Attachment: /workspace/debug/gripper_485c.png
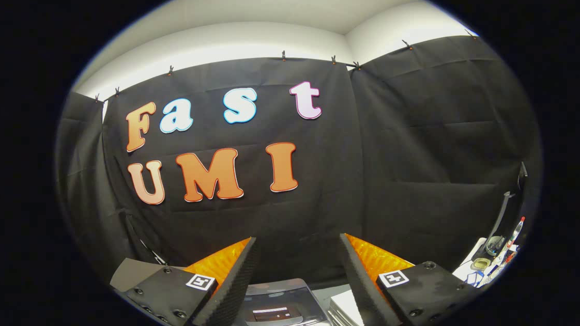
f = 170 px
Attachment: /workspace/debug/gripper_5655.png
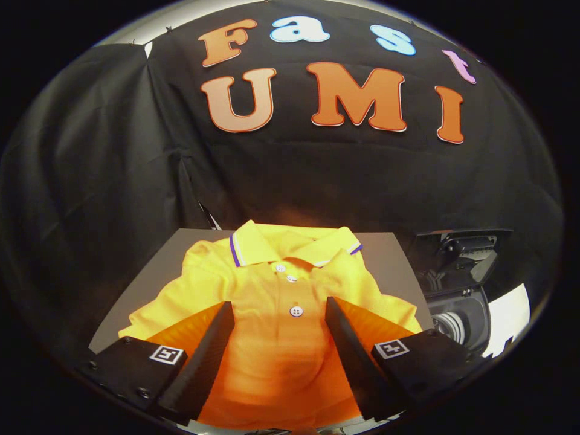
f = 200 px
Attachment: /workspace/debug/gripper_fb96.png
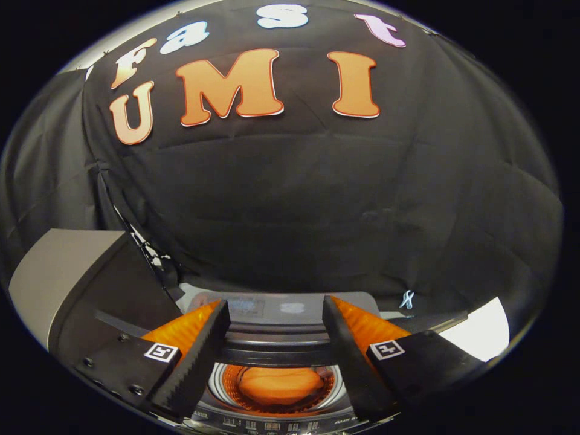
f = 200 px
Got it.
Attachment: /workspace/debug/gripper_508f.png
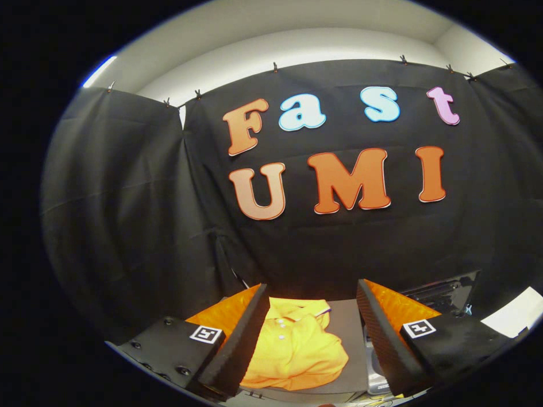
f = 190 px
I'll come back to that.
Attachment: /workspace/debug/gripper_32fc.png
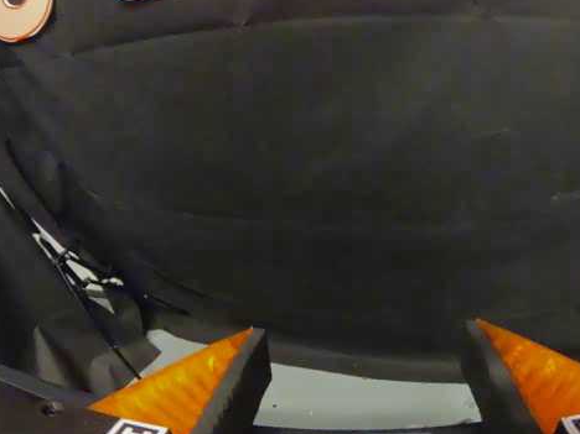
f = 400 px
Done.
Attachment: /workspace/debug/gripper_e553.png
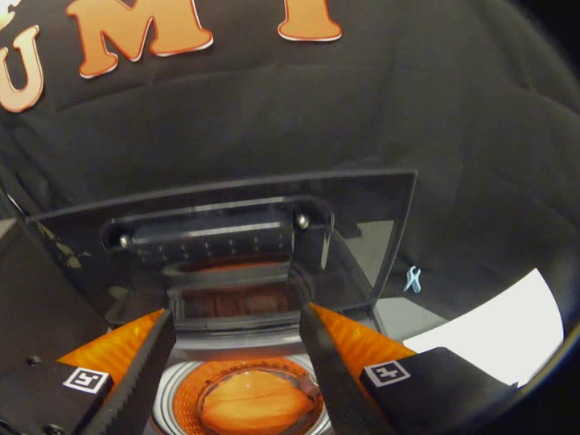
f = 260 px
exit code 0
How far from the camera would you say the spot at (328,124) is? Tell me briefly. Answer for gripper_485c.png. The spot at (328,124) sits about 1154 millimetres away.
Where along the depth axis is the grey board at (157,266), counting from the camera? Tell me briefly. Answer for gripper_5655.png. Depth: 241 millimetres.
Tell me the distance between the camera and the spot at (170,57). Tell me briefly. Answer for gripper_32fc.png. 576 millimetres.
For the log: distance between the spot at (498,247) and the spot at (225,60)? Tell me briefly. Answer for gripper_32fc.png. About 649 millimetres, straight-line.
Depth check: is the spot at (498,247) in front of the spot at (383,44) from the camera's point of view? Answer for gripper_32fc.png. no
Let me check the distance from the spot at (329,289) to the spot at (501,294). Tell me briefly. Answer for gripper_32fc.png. About 399 millimetres, straight-line.
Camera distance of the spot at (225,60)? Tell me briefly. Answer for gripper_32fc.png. Somewhere near 565 millimetres.
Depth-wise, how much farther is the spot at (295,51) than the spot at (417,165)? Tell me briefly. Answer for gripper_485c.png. 253 millimetres behind.
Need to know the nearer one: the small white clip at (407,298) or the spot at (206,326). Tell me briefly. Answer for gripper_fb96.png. The spot at (206,326), by the look of it.
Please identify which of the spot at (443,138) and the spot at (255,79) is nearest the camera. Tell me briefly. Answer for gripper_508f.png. It's the spot at (443,138).
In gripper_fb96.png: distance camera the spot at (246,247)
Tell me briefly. I'd say 957 millimetres.
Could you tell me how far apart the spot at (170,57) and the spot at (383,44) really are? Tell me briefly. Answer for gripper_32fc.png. Approximately 338 millimetres.
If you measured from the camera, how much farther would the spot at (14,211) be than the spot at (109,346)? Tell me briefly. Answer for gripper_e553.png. Estimated 506 millimetres.
